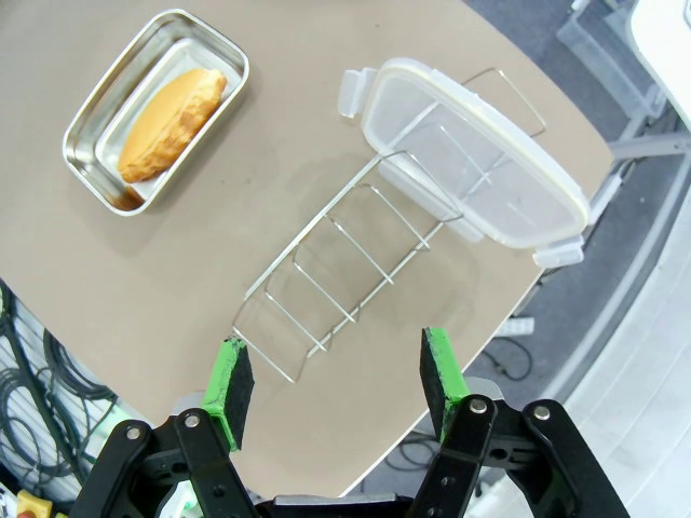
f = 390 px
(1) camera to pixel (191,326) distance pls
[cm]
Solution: 38.2 centimeters
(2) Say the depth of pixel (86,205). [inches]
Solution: 14.8 inches
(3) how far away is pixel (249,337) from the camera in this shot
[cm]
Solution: 38.4 centimeters
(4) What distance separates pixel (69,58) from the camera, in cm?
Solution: 36.8 centimeters
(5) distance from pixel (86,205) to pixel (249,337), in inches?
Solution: 9.7 inches
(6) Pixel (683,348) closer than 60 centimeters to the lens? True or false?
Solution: false
